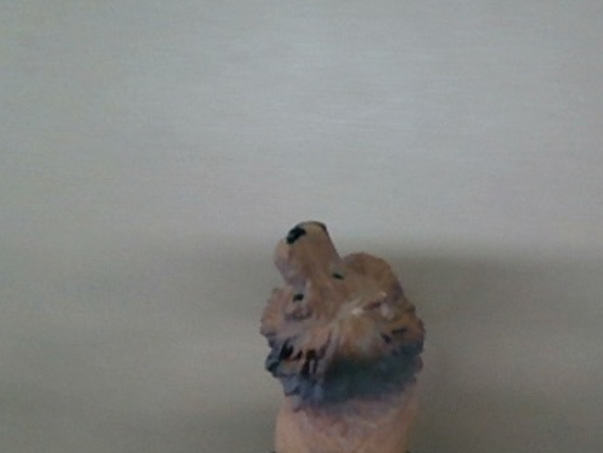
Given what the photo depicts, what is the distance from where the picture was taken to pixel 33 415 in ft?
0.986

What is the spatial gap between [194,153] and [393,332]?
17.3cm

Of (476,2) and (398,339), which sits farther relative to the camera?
(476,2)

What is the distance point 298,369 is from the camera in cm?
12.8

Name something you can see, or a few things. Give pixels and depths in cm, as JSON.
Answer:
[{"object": "lion statue", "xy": [337, 393], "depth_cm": 12.8}]

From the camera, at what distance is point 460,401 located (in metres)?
0.275

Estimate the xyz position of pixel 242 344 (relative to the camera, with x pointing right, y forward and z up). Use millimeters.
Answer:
(-24, 286, -50)

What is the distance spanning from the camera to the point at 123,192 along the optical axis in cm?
28.7

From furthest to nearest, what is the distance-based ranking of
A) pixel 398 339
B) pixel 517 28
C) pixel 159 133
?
pixel 159 133 > pixel 517 28 > pixel 398 339

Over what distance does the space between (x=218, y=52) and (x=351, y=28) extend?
5.4cm

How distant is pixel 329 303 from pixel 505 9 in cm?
18.3

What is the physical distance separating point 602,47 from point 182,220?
184 mm

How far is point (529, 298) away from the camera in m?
0.267

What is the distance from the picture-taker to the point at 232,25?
10.83 inches

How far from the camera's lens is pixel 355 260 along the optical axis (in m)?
0.136

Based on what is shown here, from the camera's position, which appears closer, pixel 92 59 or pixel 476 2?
pixel 476 2

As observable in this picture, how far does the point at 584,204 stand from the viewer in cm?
26.1

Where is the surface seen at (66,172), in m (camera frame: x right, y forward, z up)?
(-0.096, 0.290, 0.022)
